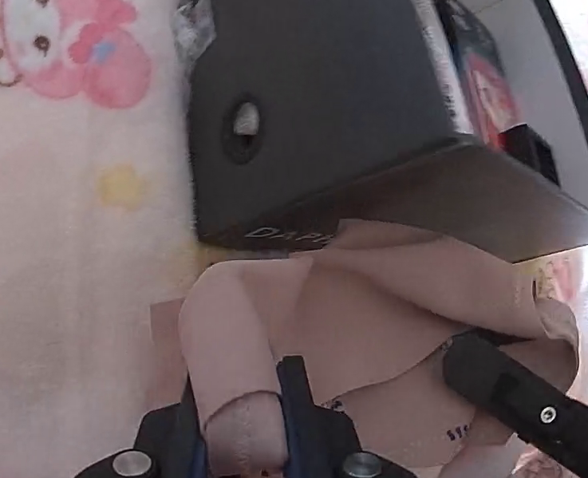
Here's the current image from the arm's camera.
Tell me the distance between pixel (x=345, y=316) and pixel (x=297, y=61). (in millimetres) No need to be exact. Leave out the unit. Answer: 80
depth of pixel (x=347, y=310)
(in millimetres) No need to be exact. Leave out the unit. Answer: 142
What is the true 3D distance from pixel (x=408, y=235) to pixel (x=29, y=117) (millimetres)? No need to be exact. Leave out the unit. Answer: 131
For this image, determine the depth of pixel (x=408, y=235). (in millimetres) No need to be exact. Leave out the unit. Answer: 156
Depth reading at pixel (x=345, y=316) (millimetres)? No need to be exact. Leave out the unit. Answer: 140
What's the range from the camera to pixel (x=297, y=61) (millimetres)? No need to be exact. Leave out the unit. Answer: 149
